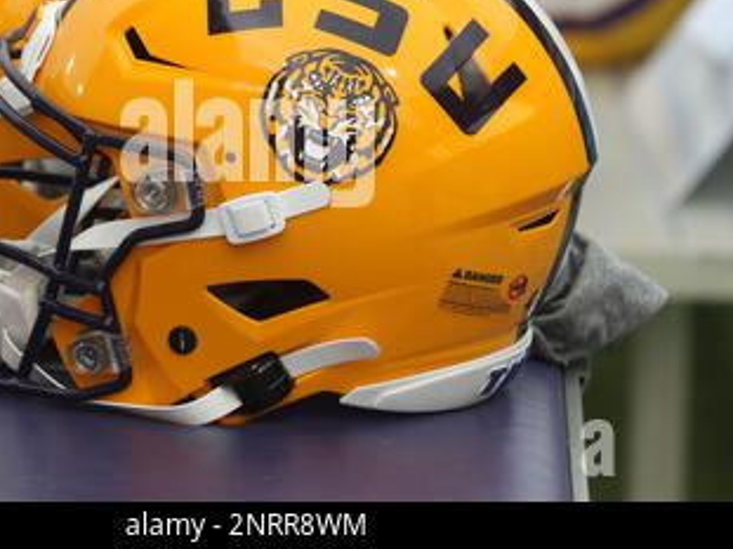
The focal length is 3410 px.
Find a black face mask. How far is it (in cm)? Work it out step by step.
Pixel: (50, 262)
Edge pixels: (8, 41), (27, 389)
Span in the image = √((27 − 8)² + (389 − 41)²) = 349 px
True span ≈ 16.5 cm
Depth = focal length × true span ÷ span in the image = 3410 × 16.5 ÷ 349 = 161.2 cm
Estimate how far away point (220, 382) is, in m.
1.596
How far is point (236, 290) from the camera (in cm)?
160.0
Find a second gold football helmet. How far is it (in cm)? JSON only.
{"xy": [262, 173], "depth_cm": 156.0}
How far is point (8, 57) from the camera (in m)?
1.630
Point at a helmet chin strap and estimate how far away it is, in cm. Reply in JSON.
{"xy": [17, 290], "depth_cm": 162.7}
